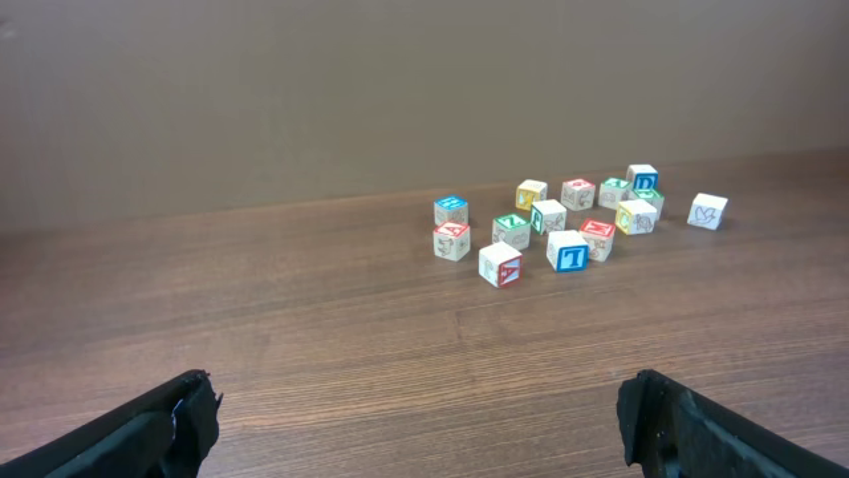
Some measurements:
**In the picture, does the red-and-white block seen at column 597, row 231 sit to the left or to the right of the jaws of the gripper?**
right

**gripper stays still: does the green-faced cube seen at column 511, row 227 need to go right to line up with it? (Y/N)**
N

